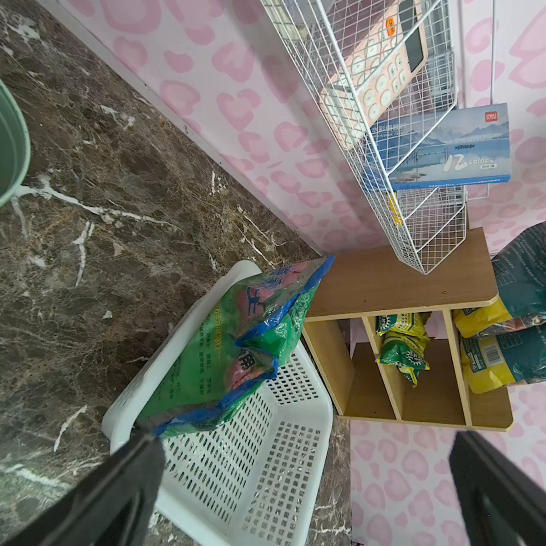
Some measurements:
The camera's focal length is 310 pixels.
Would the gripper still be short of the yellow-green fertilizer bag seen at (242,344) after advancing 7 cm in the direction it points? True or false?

true

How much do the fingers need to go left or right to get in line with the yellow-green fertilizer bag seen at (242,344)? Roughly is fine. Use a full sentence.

Laterally, the yellow-green fertilizer bag seen at (242,344) lies away from the gripper tips by 6 cm left.

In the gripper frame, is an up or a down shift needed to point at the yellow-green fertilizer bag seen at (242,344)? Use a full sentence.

In the gripper frame, pointing straight at the yellow-green fertilizer bag seen at (242,344) requires the gripper to move down.

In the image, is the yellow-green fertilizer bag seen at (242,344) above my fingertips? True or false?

True.

